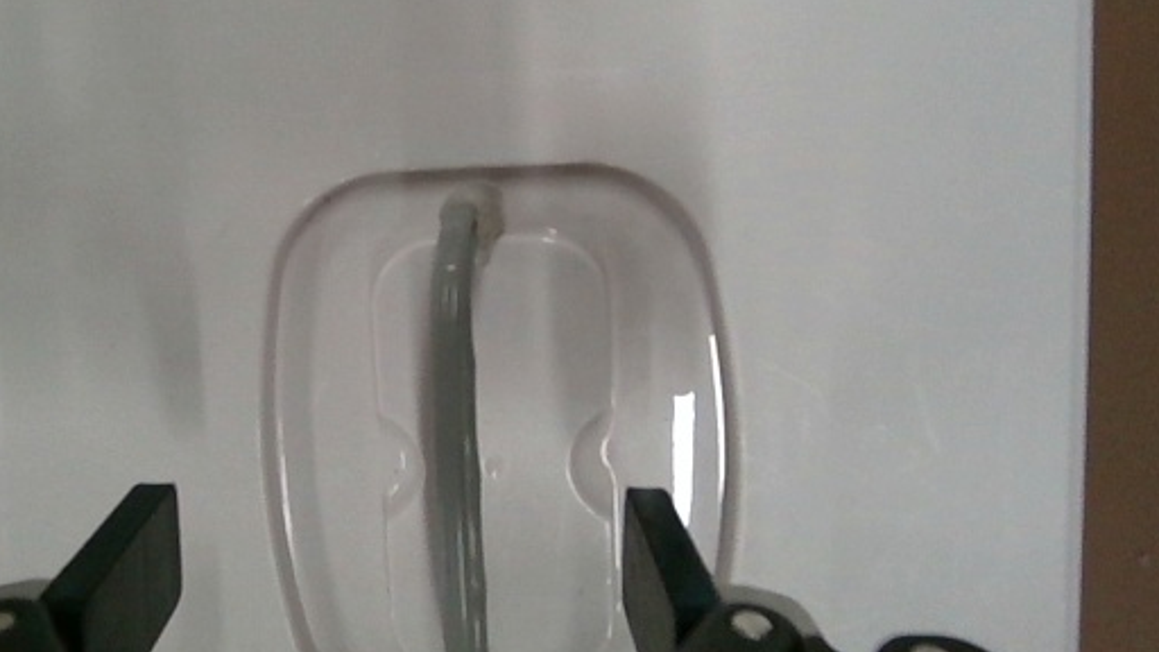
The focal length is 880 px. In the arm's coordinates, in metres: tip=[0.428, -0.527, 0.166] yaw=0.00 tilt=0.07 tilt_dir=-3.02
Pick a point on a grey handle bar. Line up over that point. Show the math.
Grey handle bar: pixel (460, 388)
Going straight down, the gripper lands at: (413, 498)
Offset right in the picture ≈ 0.010 m
Offset up in the picture ≈ 0.024 m
Picture right, in the arm's axes = (cos(yaw), sin(yaw)) = (cos(0.00), sin(0.00)) = (1.000, 0.000)
Picture up, in the arm's axes = (-sin(yaw), cos(yaw)) = (0.000, 1.000)
Move = offset right × picture right + offset up × picture up = 0.010 × (1.000, 0.000) + 0.024 × (0.000, 1.000) = (0.010, 0.024) m
Goal = tip + move = (0.428, -0.527) + (0.010, 0.024) = (0.438, -0.503) m
Length of the move = √(0.010² + 0.024²) = 0.026 m
Lined up before the move (within 0.02 m)? 0.026 ≥ 0.02, so no
